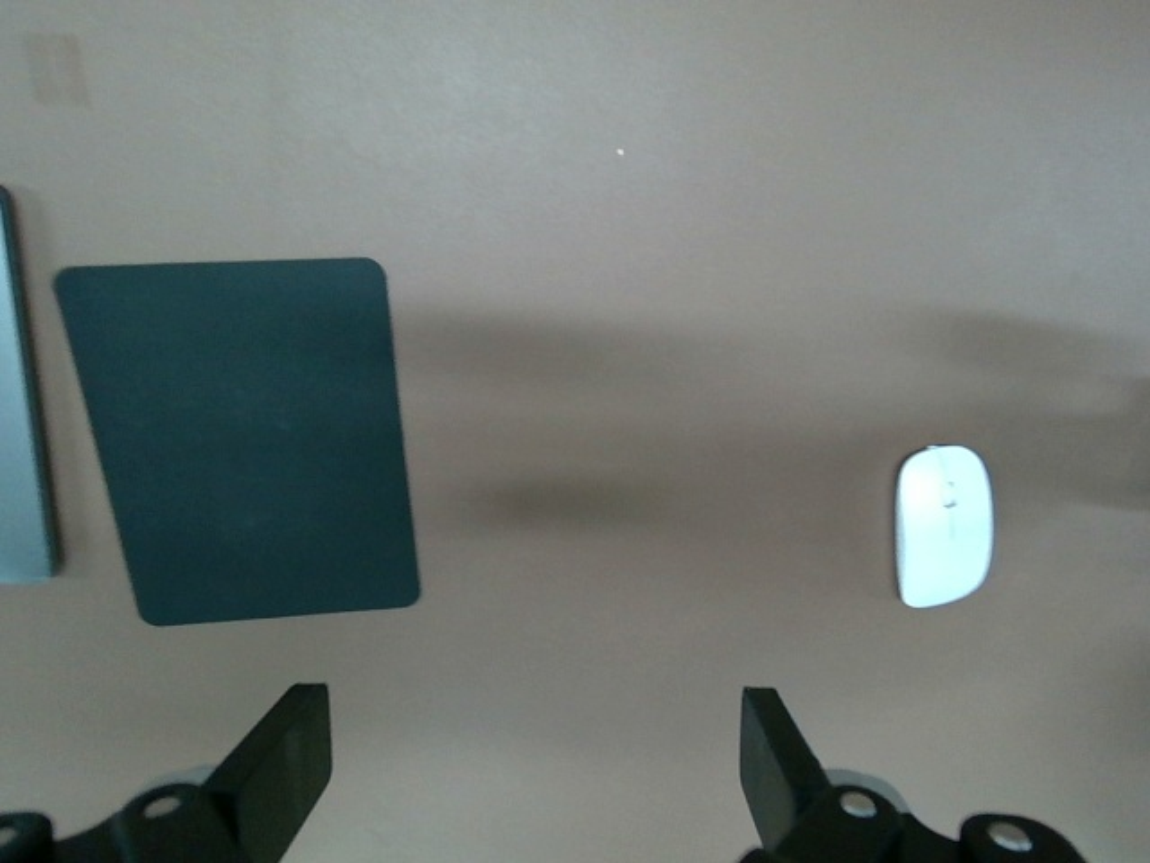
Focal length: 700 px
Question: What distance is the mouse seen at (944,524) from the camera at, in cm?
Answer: 43

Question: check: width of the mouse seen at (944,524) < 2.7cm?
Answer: No.

